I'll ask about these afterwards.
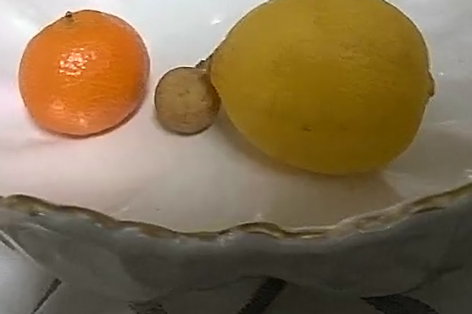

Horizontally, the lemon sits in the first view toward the right.
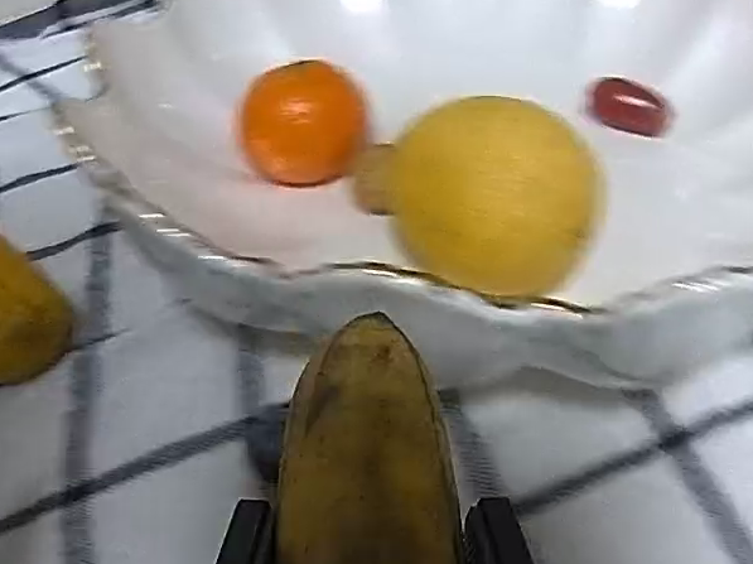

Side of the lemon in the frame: right.
